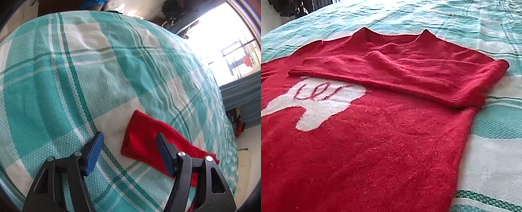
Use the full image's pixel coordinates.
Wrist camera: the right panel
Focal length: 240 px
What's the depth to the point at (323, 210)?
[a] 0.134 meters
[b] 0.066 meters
a
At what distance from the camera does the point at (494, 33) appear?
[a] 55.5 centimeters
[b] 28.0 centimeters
a
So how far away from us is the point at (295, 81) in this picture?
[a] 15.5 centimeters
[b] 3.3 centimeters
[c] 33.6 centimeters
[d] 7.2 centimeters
c
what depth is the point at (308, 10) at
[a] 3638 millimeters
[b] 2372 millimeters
b
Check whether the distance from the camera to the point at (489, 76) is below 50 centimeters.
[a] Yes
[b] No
a
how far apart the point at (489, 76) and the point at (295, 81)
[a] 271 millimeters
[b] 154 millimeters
a
